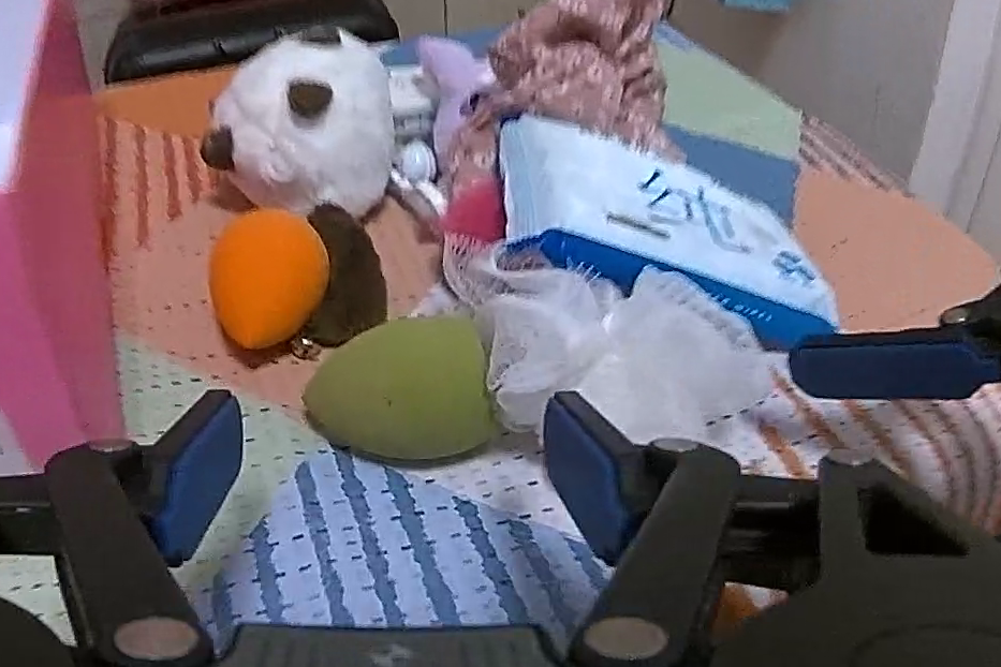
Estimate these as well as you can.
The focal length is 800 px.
How wide does the hand have to open to take the orange sponge located at column 266, row 262?
3.8 centimetres
What's the range from the camera to the purple plush located at column 457, row 73?
34.5 centimetres
Give me the depth of the green egg-shaped sponge located at column 403, row 393.
21.0 centimetres
Of the orange sponge located at column 266, row 262 and the white panda plush located at column 302, row 127, which sits deeper in the scene?
The white panda plush
